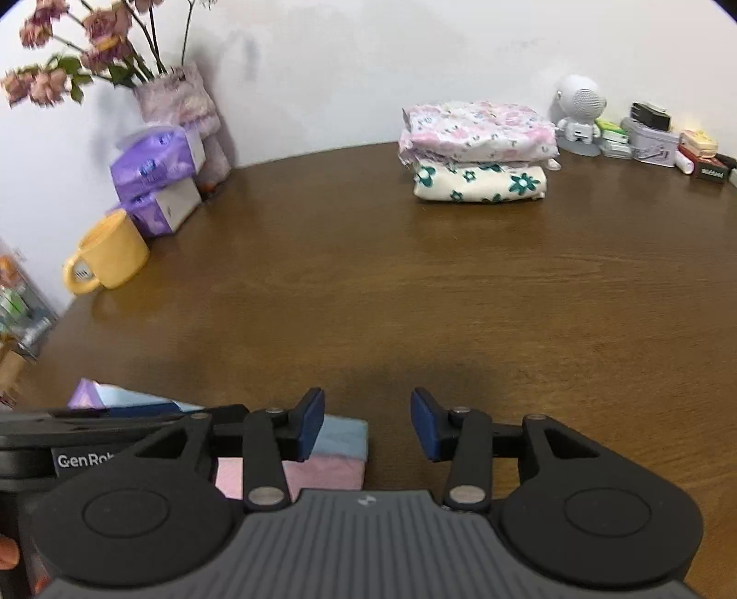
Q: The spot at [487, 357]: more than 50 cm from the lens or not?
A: No
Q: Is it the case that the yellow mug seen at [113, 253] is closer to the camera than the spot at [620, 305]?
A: No
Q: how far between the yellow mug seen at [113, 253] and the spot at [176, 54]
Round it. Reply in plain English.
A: It's about 40 cm.
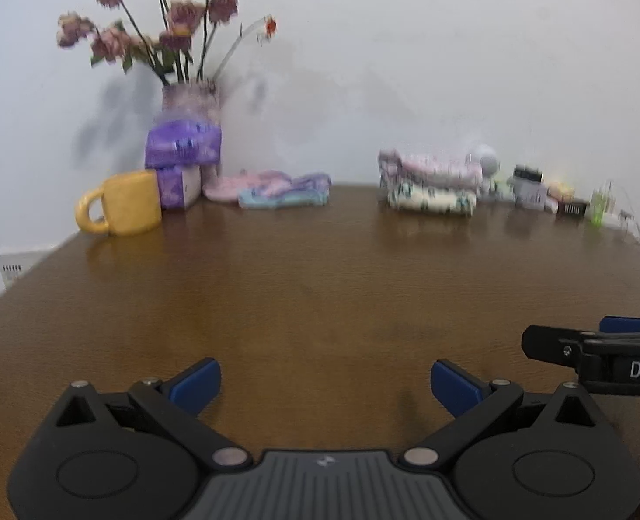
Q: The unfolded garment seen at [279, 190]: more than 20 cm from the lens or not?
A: Yes
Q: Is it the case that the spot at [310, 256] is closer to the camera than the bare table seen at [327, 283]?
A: No
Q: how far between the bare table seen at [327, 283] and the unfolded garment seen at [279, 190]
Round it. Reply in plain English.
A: It's about 32 cm.
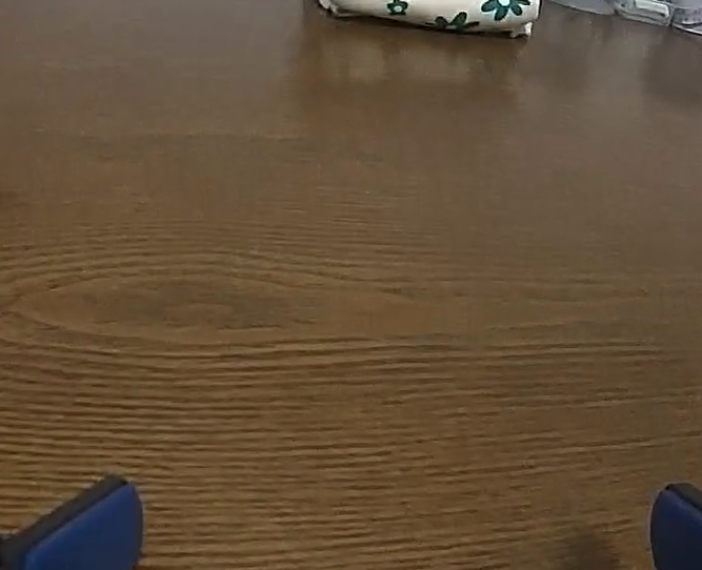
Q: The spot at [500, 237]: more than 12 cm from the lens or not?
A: Yes
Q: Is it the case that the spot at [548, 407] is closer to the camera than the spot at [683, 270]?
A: Yes
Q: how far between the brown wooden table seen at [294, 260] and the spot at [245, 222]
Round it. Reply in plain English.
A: It's about 3 cm.
